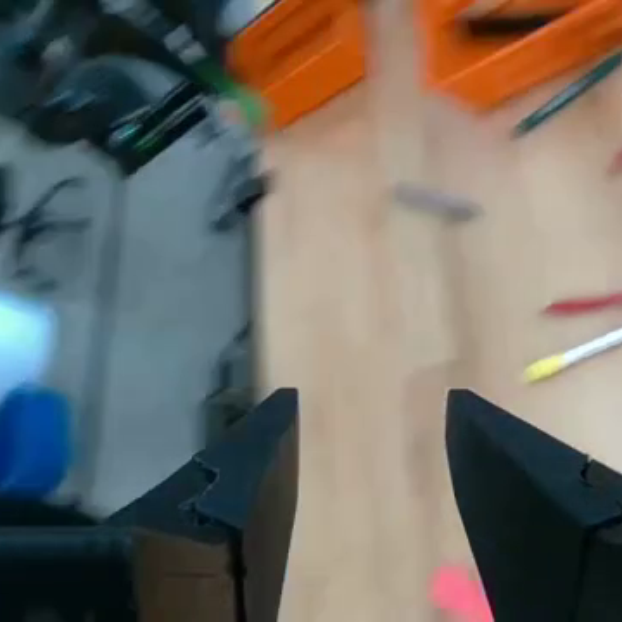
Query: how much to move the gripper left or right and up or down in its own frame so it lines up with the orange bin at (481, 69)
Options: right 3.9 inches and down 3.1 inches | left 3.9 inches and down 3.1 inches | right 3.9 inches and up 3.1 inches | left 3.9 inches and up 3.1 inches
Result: right 3.9 inches and up 3.1 inches
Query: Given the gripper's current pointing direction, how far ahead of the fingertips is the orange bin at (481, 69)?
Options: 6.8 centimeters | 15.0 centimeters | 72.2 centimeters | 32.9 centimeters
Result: 32.9 centimeters
